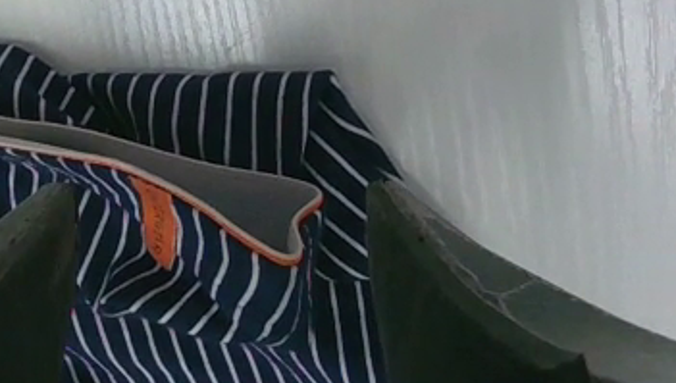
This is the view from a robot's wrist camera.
The depth of the spot at pixel column 101, row 24 is 7.8 inches.
The depth of the spot at pixel column 470, row 154 is 7.7 inches.
The depth of the spot at pixel column 128, row 318 is 8.6 inches.
The depth of the spot at pixel column 395, row 270 is 4.9 inches.
The depth of the spot at pixel column 151, row 249 is 7.7 inches.
The depth of the spot at pixel column 572, row 335 is 3.3 inches.
The spot at pixel column 299, row 297 lies at roughly 7.8 inches from the camera.
